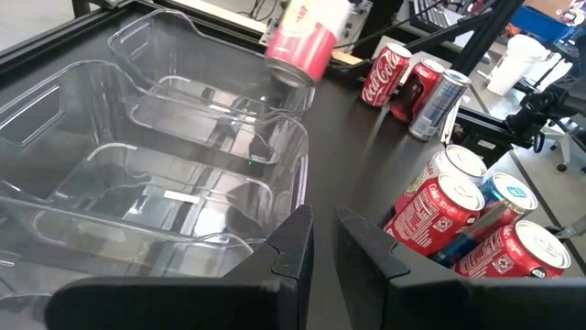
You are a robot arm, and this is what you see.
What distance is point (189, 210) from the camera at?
34.7 cm
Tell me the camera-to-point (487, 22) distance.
63.4 cm
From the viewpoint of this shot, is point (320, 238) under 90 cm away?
yes
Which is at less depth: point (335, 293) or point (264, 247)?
point (264, 247)
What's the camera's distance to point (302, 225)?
8.5 cm
